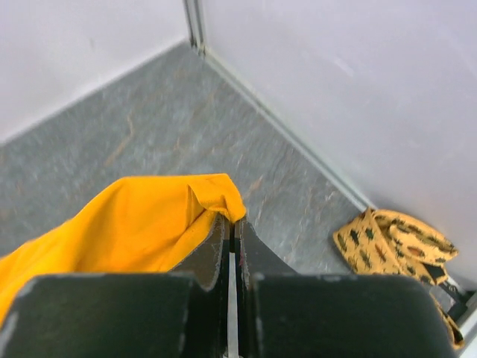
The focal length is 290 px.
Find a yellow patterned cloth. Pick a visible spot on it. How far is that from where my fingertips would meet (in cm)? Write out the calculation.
Where the fingertips would meet: pixel (233, 220), depth ≈ 14.9 cm
Yellow patterned cloth: pixel (396, 242), depth ≈ 43.7 cm
Ahead = object depth - fingertip depth = 43.7 - 14.9 = 28.8 cm
Right of the fingertips ≈ 24.2 cm
Down from the fingertips ≈ 7.5 cm
Total distance = √(ahead² + right² + down²) = √(28.8² + 24.2² + 7.5²) = 38.4 cm
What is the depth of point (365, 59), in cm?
35.8
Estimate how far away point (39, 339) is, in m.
0.03
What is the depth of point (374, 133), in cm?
42.3
